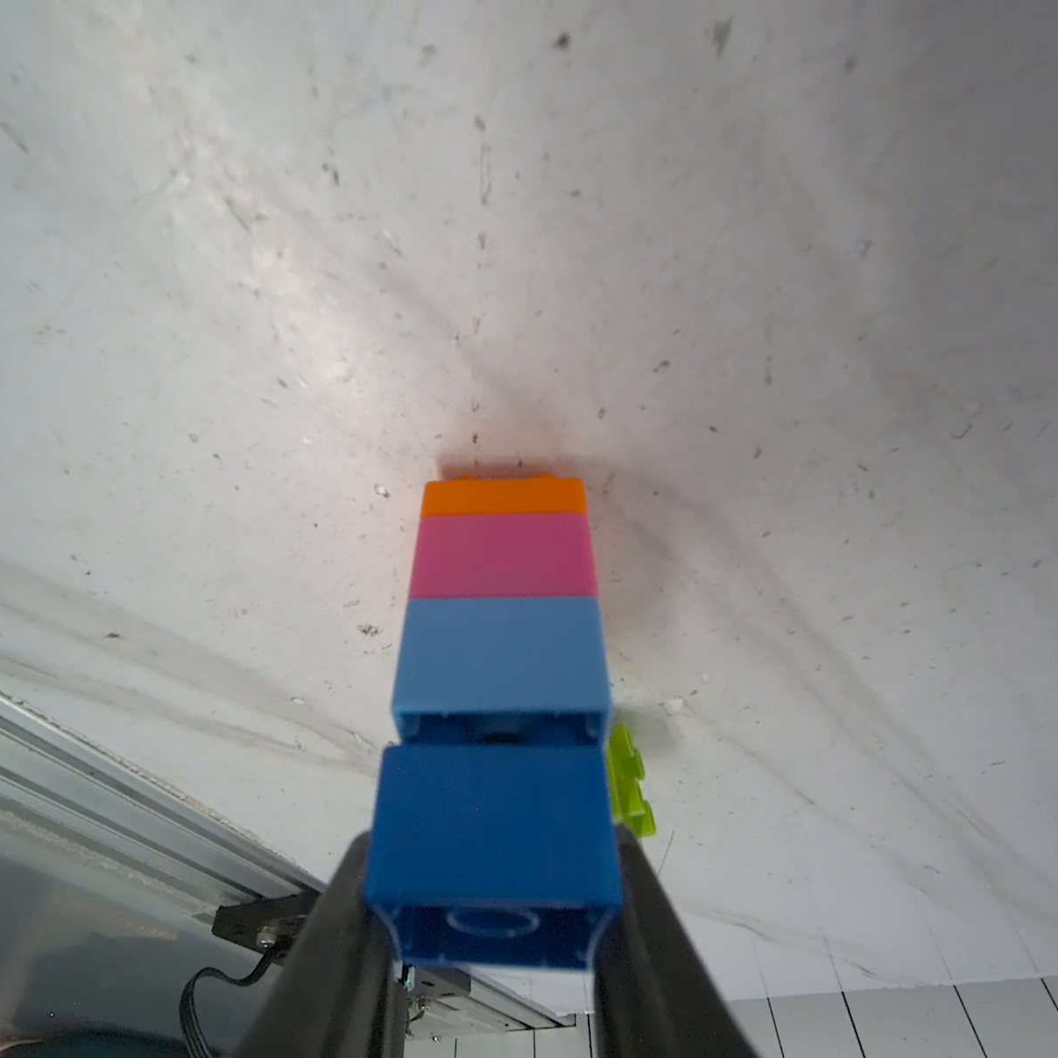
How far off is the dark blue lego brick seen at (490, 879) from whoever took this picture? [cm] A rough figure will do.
7
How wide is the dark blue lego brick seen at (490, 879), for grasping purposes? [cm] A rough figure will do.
3
